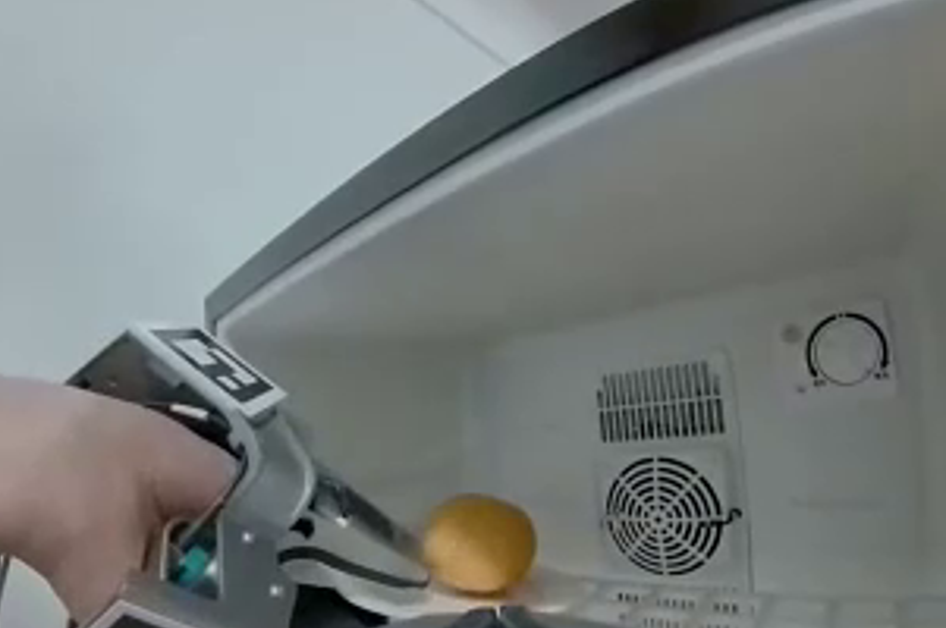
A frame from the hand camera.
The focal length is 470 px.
How distant is the food at (x=479, y=547) from the fan vent at (x=664, y=510) in m? -> 0.120
In the real world, how wide is the fan vent at (x=664, y=510) in m? -> 0.079
Identify the one closer to the camera: the dial at (x=850, y=353) or the fan vent at (x=664, y=510). -> dial
